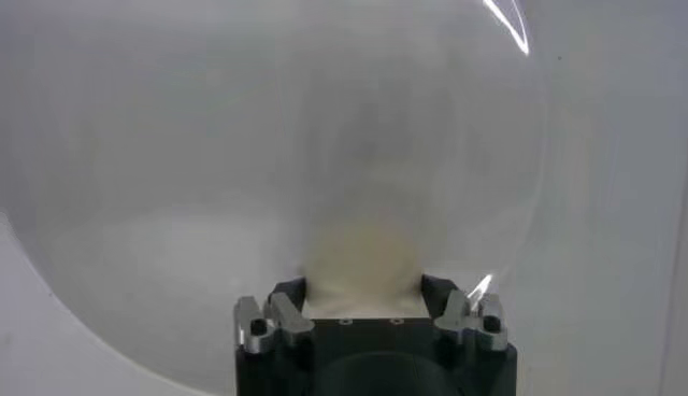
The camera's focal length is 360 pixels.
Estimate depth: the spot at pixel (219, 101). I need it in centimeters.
20.6
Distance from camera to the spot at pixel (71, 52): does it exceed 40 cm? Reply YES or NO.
NO.
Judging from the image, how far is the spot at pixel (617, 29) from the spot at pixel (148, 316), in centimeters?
38.6
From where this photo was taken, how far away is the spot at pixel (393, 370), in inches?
5.0
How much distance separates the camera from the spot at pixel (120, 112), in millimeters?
192
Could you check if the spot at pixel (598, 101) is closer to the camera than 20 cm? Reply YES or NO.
NO.
